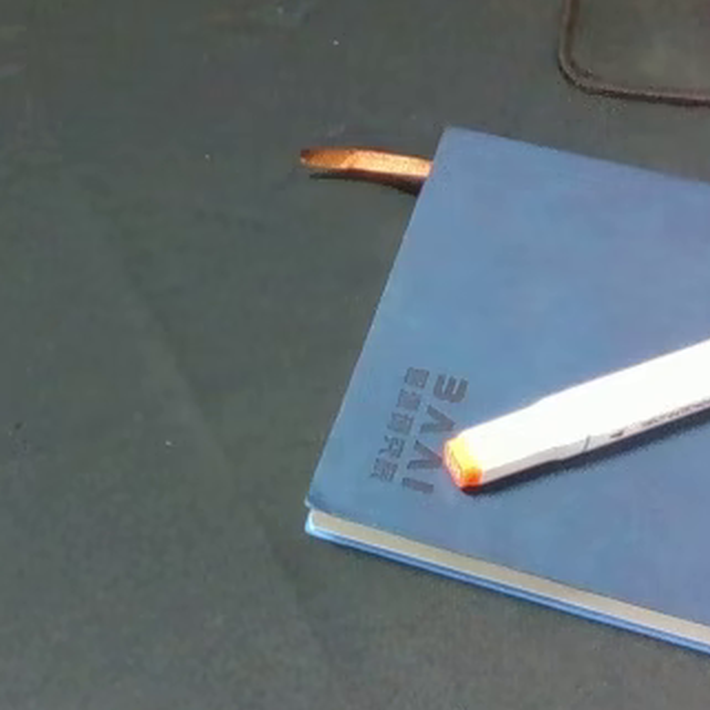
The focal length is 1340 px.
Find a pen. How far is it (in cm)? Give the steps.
Position in the image: (638, 399)
Endpoints: (671, 352), (693, 412)
Size in pixels = √((693 - 671)² + (412 - 352)²) = 64 px
Actual size ≈ 1.9 cm
Depth = focal length · actual size / size in pixels = 1340 · 1.9 / 64 = 39.8 cm
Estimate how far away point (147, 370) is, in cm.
42.5
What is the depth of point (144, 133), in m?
0.482
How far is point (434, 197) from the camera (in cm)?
43.4
